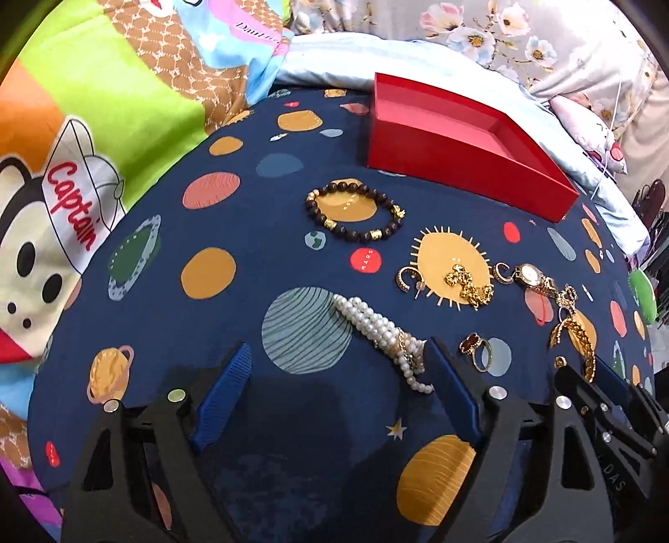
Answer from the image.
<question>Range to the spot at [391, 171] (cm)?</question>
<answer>Somewhere near 21.2cm.</answer>
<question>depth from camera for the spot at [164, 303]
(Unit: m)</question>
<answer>It's roughly 0.125m from the lens.</answer>
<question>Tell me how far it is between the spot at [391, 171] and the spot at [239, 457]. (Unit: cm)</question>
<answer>Around 23.2cm.</answer>
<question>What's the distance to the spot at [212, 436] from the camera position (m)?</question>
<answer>It's 0.065m away.</answer>
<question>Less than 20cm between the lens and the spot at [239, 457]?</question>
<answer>yes</answer>
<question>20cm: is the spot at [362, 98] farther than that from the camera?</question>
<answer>yes</answer>
